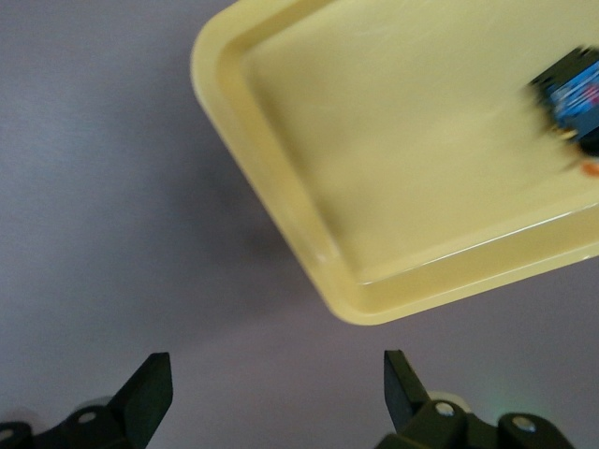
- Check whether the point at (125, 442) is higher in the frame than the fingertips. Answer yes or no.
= No.
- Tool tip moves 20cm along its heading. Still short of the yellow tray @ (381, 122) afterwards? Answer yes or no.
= No.
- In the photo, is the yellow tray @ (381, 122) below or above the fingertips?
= Above.
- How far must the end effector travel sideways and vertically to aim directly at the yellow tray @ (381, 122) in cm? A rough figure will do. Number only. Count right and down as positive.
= [7, -12]
